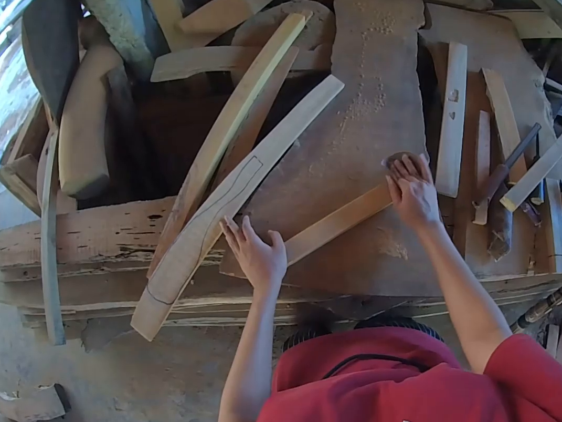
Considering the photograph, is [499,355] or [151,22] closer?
[499,355]

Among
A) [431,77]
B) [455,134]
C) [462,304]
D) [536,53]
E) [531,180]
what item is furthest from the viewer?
[536,53]

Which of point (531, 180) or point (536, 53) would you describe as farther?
point (536, 53)

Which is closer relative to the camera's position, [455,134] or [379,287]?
[379,287]

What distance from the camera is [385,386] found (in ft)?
0.852

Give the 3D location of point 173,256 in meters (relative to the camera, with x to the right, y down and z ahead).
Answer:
(-0.218, 0.083, 0.620)

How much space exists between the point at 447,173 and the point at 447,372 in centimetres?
46.2

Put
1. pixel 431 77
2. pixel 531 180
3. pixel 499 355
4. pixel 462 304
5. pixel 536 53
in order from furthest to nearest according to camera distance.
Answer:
1. pixel 536 53
2. pixel 431 77
3. pixel 531 180
4. pixel 462 304
5. pixel 499 355

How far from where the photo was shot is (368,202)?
1.964ft

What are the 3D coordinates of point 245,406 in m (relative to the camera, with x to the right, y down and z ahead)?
(-0.061, 0.255, 0.375)

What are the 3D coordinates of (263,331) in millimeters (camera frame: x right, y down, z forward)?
(-32, 182, 473)

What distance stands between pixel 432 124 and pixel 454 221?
9.02 inches

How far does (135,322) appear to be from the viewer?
603 millimetres

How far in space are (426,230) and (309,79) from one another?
46.7 cm

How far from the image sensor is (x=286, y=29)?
0.739 meters

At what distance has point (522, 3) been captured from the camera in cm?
75.4

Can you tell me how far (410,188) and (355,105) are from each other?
0.871 ft

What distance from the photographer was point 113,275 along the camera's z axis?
810 mm

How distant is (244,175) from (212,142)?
0.117 meters

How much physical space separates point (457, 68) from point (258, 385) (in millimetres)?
821

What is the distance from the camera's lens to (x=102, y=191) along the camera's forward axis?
95.0cm

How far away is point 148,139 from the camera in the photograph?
1.103 metres

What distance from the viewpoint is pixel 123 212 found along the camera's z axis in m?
0.733
